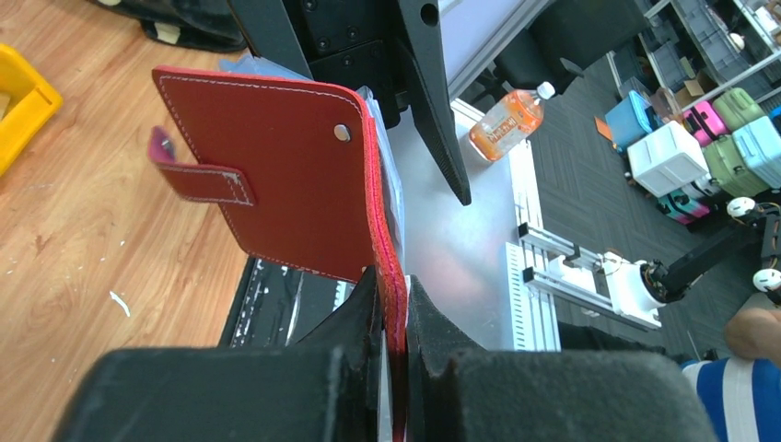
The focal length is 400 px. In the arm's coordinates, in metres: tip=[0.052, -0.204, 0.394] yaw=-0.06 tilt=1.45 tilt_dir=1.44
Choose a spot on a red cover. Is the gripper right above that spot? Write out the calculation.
Red cover: at (256, 122)
Where the gripper would land: (221, 399)
Error right in the image ~ -0.062 m (measured in the arm's xy plane; from this camera angle, the point appears right of the landing spot)
Error up in the image ~ 0.032 m
Image right, in the arm's axes = (cos(yaw), sin(yaw)) = (cos(-0.06), sin(-0.06)) = (0.998, -0.060)
Image up, in the arm's axes = (-sin(yaw), cos(yaw)) = (0.060, 0.998)
Move = error right * image right + error up * image up = -0.062 * (0.998, -0.060) + 0.032 * (0.060, 0.998) = (-0.060, 0.036) m
New position = tip + move = (0.052, -0.204) + (-0.060, 0.036) = (-0.008, -0.168) m
Distance to move = sqrt((-0.060)**2 + 0.036**2) = 0.070 m
Lined up (within 0.02 m)? 0.070 >= 0.02, so no
